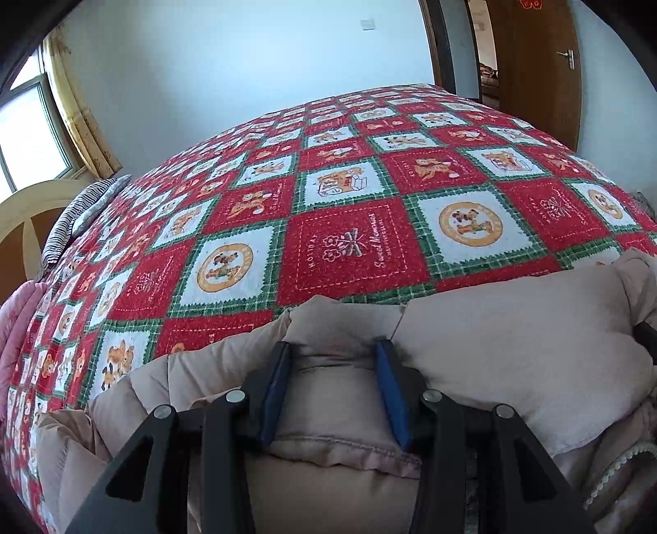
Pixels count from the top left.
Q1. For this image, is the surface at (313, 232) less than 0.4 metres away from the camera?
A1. yes

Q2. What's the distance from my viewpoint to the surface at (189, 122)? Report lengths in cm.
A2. Roughly 136.5 centimetres.

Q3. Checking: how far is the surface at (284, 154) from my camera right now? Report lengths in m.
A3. The depth is 0.350 metres.

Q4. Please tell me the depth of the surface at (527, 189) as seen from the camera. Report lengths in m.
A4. The surface at (527, 189) sits about 0.171 metres away.

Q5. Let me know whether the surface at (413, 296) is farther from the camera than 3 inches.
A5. yes

